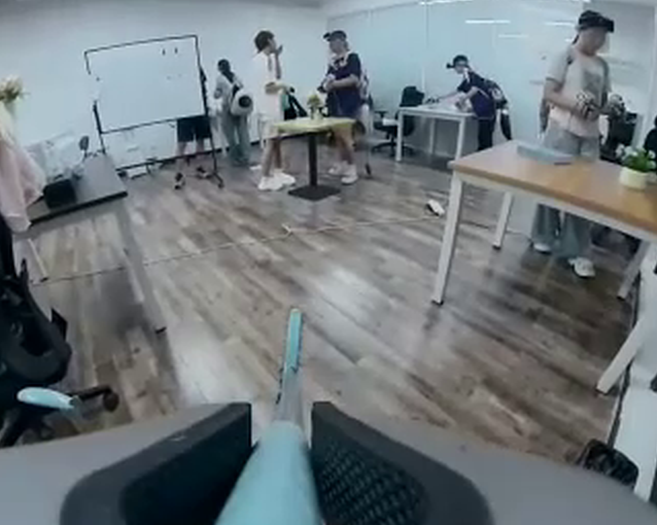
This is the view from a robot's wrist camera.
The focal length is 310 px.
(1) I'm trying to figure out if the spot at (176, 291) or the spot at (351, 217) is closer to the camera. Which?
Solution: spot at (176, 291)
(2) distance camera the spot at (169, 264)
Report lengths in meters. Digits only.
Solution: 1.99
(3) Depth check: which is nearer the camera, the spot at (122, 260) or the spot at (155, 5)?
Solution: spot at (122, 260)
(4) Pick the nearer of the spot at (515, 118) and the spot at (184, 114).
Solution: spot at (184, 114)
